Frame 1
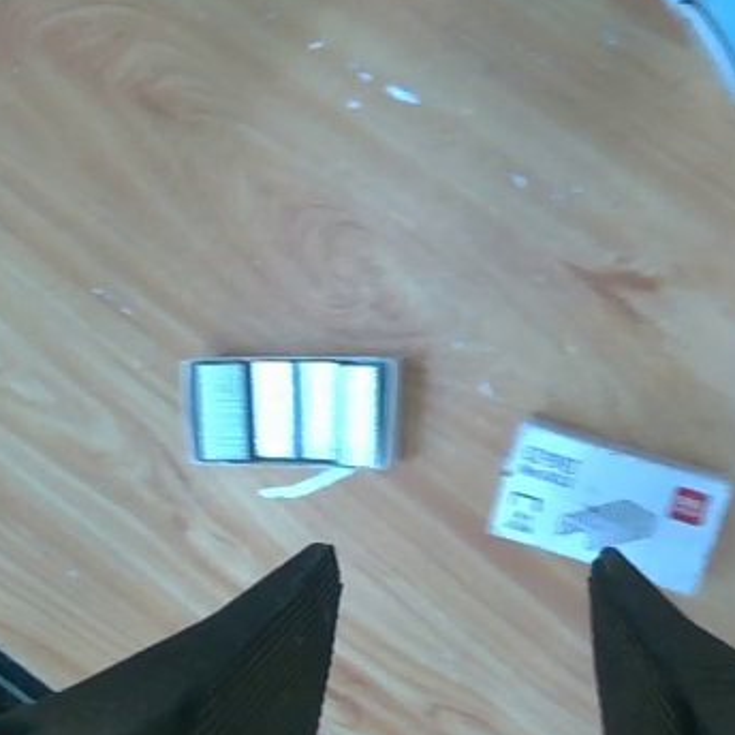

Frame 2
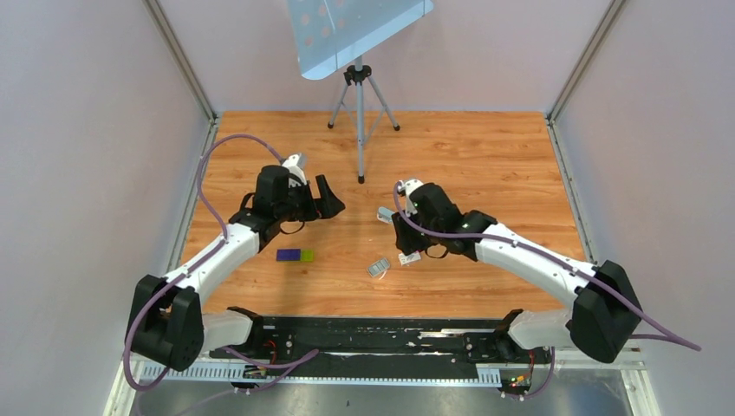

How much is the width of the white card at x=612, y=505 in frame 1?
2.9 centimetres
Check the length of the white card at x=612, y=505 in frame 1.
5.6 centimetres
